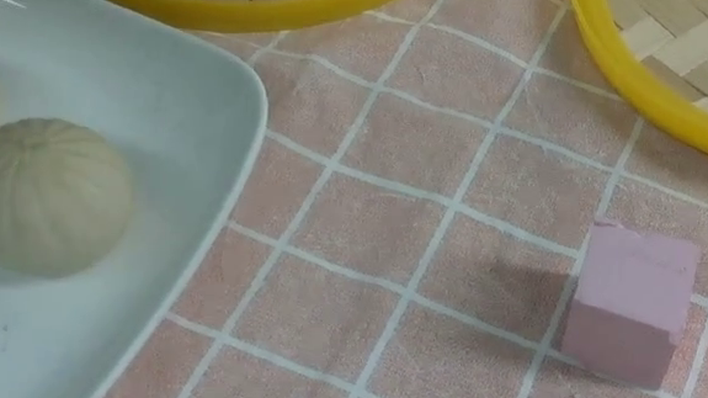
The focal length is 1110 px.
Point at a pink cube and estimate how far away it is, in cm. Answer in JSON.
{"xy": [640, 266], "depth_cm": 34.6}
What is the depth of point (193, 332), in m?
0.363
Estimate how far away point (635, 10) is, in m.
0.458
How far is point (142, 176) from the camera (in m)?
0.390
